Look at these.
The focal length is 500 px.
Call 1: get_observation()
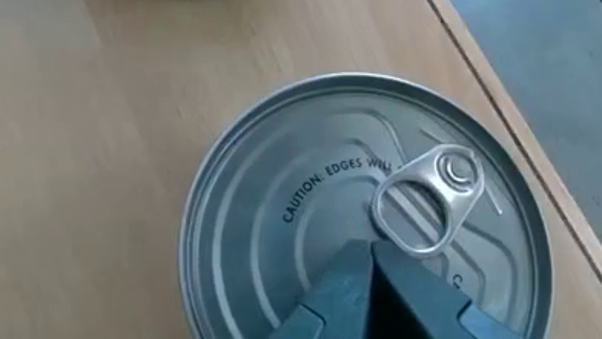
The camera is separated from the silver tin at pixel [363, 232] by 10.6 cm.
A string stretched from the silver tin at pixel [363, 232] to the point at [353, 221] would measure 0.3 cm.
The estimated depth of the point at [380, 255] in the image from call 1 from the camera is 9.7 cm.
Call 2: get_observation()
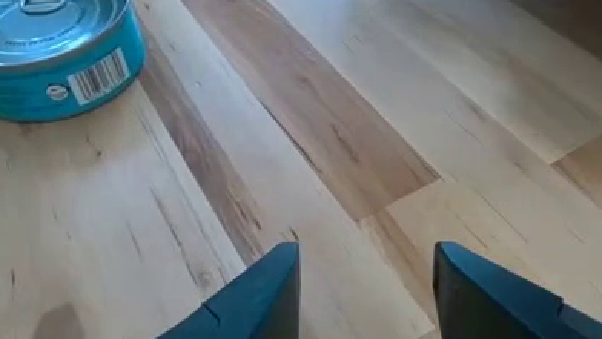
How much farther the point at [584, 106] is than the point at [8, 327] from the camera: 6.1 cm.
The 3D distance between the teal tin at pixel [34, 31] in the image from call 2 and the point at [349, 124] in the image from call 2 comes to 14.2 cm.
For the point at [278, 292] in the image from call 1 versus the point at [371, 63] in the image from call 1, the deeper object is the point at [371, 63] in the image from call 1.
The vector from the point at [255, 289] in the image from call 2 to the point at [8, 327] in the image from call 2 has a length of 13.2 cm.
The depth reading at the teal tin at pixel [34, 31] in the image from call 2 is 22.1 cm.
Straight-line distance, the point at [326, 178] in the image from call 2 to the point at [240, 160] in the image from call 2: 3.8 cm.
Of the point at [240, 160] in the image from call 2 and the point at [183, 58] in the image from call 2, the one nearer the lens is the point at [240, 160] in the image from call 2.
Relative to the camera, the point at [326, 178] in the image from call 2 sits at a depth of 20.8 cm.
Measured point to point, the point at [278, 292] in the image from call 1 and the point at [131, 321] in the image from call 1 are 4.3 cm apart.
